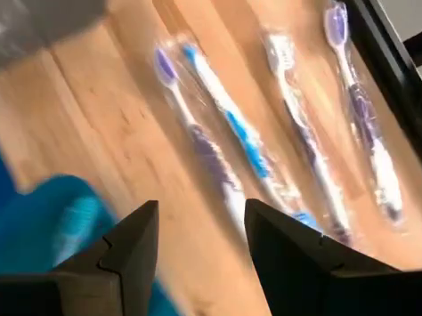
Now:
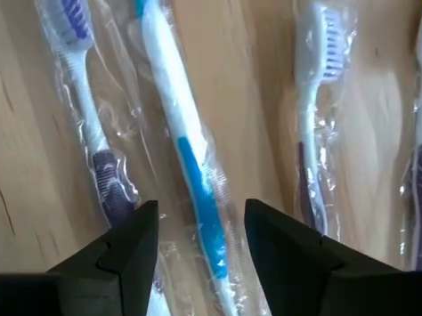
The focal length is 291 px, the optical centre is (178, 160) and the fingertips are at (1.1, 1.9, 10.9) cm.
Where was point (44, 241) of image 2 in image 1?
[174, 181]
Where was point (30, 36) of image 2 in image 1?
[150, 84]
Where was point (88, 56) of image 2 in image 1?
[178, 84]
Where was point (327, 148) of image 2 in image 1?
[298, 98]
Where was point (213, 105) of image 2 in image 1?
[236, 92]
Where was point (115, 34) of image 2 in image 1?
[186, 72]
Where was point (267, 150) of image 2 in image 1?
[268, 107]
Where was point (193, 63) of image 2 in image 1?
[223, 77]
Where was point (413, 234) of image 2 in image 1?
[363, 136]
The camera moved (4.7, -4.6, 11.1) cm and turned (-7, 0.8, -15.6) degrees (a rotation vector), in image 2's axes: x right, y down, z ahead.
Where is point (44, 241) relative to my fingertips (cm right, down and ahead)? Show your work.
In image 1: (174, 181)
Lens distortion: small
Corrected for the turn = (174, 181) rotated by (7, -0.8, 15.6) degrees = (169, 143)
Parallax in x = 169 - 44 = 125 px
Pixels from centre = 169 - 178 = -9 px
Depth = (focal length * move right - pixels from centre * move ahead) / parallax = (291 * 4.7 - (-9) * 11.1) / 125 = (1367.7 - (-99.9)) / 125 = 1467.6 / 125 = 11.7 cm
Right of the camera = (x - centre x) * depth / focal length = (44 - 178) * 11.7 / 291 = -5.4 cm
Down from the camera = (y - centre y) * depth / focal length = (241 - 160) * 11.7 / 291 = 3.3 cm
Offset = (right, down, depth) - fingertips = (-5.4, 3.3, 11.7) - (1.1, 1.9, 10.9) = (-6.5, 1.4, 0.8) cm
If I closed now, would that point be between the fingertips? no
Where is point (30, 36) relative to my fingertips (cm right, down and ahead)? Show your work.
In image 1: (150, 84)
Lens distortion: small
Corrected for the turn = (150, 84) rotated by (7, -0.8, 15.6) degrees = (172, 39)
Parallax in x = 172 - 30 = 142 px
Pixels from centre = 172 - 178 = -6 px
Depth = (focal length * move right - pixels from centre * move ahead) / parallax = (291 * 4.7 - (-6) * 11.1) / 142 = (1367.7 - (-66.6)) / 142 = 1434.3 / 142 = 10.1 cm
Right of the camera = (x - centre x) * depth / focal length = (30 - 178) * 10.1 / 291 = -5.1 cm
Down from the camera = (y - centre y) * depth / focal length = (36 - 160) * 10.1 / 291 = -4.3 cm
Offset = (right, down, depth) - fingertips = (-5.1, -4.3, 10.1) - (1.1, 1.9, 10.9) = (-6.2, -6.2, -0.8) cm
If I closed now, would that point be between the fingertips? no
